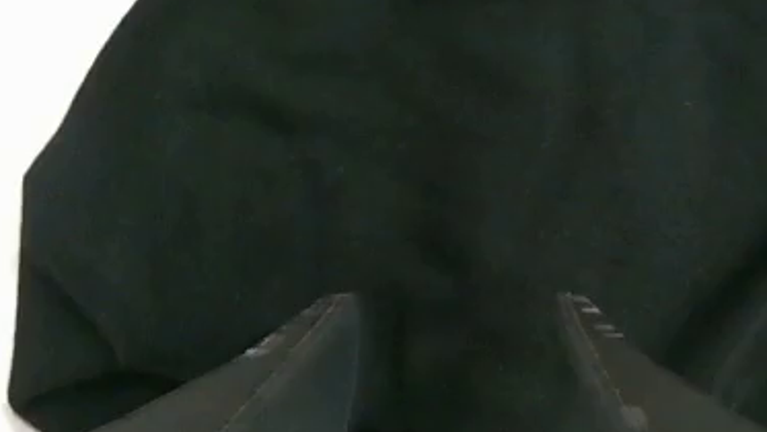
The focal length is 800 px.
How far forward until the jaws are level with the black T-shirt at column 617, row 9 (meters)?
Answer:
Approximately 0.090 meters.
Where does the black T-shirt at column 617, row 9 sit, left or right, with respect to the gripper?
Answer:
Right.
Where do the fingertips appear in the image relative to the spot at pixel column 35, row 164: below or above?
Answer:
Below.
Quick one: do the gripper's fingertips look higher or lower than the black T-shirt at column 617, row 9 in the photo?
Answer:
Lower.
